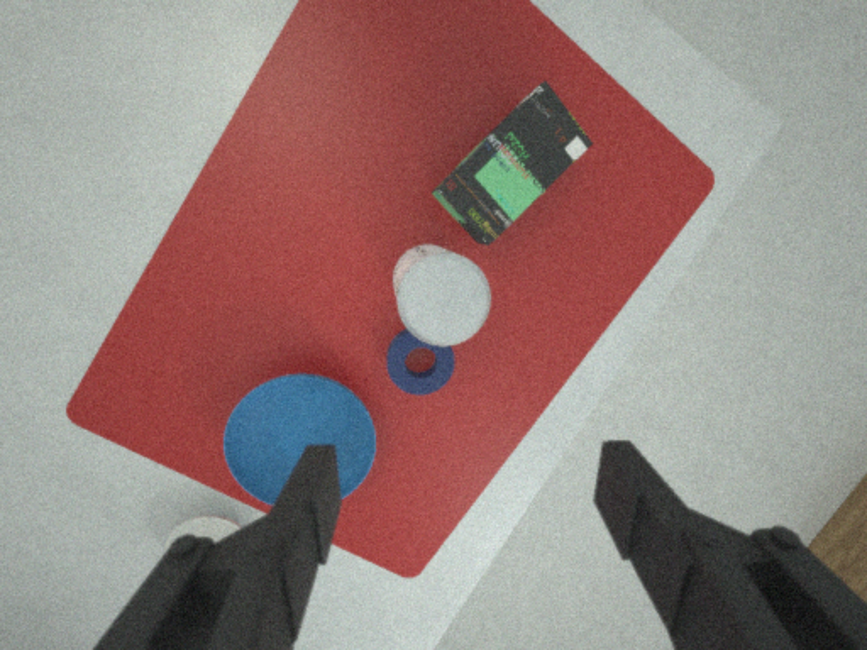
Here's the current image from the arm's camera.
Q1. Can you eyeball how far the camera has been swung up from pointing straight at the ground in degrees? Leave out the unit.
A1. 15

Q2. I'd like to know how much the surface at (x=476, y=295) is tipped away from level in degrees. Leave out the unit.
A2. 2

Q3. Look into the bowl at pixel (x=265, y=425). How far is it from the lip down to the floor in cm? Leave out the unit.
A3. 3.9

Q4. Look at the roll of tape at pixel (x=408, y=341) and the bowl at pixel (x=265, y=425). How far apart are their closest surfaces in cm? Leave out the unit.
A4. 3.4

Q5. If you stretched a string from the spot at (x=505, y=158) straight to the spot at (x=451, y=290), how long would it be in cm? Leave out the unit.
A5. 13.4

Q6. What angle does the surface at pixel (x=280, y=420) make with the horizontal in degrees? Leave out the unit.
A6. 1

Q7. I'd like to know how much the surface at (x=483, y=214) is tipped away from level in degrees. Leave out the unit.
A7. 0

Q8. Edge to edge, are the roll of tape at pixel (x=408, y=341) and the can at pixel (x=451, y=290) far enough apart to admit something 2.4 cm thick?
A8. No.

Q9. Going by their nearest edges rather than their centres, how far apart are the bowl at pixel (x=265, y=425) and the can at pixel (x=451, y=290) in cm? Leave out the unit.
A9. 9.0

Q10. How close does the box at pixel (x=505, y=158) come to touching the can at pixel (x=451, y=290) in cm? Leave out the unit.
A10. 2.5

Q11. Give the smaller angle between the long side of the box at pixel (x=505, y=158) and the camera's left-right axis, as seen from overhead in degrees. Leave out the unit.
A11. 44

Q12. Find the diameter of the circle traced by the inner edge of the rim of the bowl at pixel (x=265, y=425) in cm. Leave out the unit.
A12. 13.4

